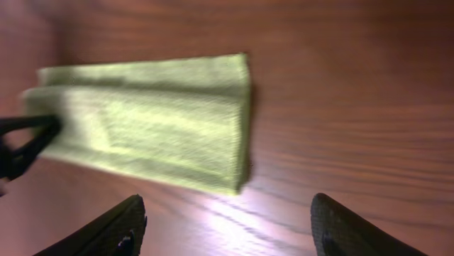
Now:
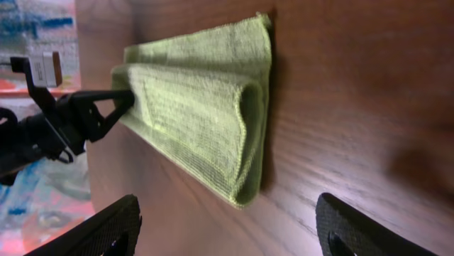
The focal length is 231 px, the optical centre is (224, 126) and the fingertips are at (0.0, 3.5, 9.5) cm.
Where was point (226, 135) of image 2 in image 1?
[218, 144]
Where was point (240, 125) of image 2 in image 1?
[237, 133]
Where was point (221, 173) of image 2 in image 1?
[217, 174]
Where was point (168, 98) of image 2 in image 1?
[139, 119]
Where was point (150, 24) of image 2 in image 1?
[88, 46]
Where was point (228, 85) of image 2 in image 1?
[229, 104]
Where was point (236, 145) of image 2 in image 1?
[231, 150]
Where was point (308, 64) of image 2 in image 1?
[283, 89]
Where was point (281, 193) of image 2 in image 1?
[262, 180]
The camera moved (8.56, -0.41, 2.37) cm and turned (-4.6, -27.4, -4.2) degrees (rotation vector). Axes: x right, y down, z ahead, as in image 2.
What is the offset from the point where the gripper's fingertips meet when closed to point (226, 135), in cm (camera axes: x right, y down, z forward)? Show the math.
Same point in image 1: (218, 144)
Lens distortion: small
Corrected for the turn = (218, 144) rotated by (4.6, 27.4, 4.2) degrees = (335, 130)
Parallax in x = 335 - 226 = 109 px
Pixels from centre = 335 - 224 = 111 px
Depth = (focal length * move right - pixels from centre * move ahead) / parallax = (231 * 8.56 - 111 * 2.37) / 109 = (1977.36 - 263.07) / 109 = 1714.29 / 109 = 15.7 cm
Right of the camera = (x - centre x) * depth / focal length = (226 - 224) * 15.7 / 231 = 0.1 cm
Down from the camera = (y - centre y) * depth / focal length = (135 - 126) * 15.7 / 231 = 0.6 cm
Offset = (right, down, depth) - fingertips = (0.1, 0.6, 15.7) - (0.0, 3.5, 9.5) = (0.1, -2.9, 6.2) cm
Between the fingers? no
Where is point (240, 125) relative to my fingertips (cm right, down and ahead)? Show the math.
Same point in image 1: (237, 133)
Lens distortion: small
Corrected for the turn = (237, 133) rotated by (4.6, 27.4, 4.2) degrees = (361, 119)
Parallax in x = 361 - 240 = 121 px
Pixels from centre = 361 - 224 = 137 px
Depth = (focal length * move right - pixels from centre * move ahead) / parallax = (231 * 8.56 - 137 * 2.37) / 121 = (1977.36 - 324.69) / 121 = 1652.67 / 121 = 13.7 cm
Right of the camera = (x - centre x) * depth / focal length = (240 - 224) * 13.7 / 231 = 0.9 cm
Down from the camera = (y - centre y) * depth / focal length = (125 - 126) * 13.7 / 231 = -0.1 cm
Offset = (right, down, depth) - fingertips = (0.9, -0.1, 13.7) - (0.0, 3.5, 9.5) = (0.9, -3.6, 4.2) cm
Between the fingers? no
